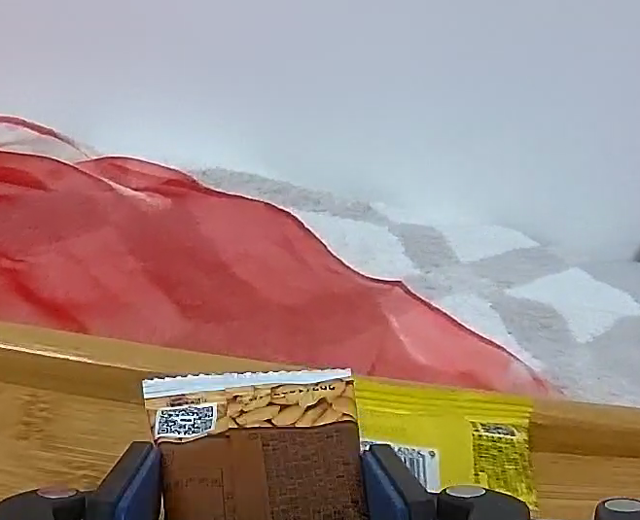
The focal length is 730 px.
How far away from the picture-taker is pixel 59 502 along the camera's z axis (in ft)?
0.319

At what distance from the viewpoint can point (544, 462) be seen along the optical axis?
0.240m

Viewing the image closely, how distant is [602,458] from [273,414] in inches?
6.53

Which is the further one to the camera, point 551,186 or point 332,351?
point 551,186

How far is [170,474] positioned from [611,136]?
39.1cm

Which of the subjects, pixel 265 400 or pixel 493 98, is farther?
pixel 493 98

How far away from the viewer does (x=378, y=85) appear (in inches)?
16.13

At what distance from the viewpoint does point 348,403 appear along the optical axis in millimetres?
135

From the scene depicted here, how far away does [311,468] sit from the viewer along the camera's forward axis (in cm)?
13.1

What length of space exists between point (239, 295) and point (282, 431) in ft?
0.548

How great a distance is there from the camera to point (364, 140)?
0.429 m

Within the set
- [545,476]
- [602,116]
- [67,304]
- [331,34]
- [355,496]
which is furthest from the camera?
[602,116]

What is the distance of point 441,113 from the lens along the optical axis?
42.2cm

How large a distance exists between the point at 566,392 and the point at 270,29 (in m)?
0.243

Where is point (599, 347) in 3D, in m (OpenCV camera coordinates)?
(0.138, 0.042, 0.338)

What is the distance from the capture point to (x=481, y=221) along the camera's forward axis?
46.6 centimetres

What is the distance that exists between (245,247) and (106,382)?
0.405ft

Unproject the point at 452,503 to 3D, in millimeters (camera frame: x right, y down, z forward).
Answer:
(20, 36, 104)

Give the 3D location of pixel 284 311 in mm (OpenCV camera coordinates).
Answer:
(-14, 21, 294)

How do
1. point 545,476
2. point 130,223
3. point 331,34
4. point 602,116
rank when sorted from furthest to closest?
point 602,116 > point 331,34 > point 130,223 > point 545,476

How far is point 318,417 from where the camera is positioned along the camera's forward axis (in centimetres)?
13.3

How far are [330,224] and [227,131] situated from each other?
0.097 metres

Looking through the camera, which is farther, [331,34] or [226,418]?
[331,34]
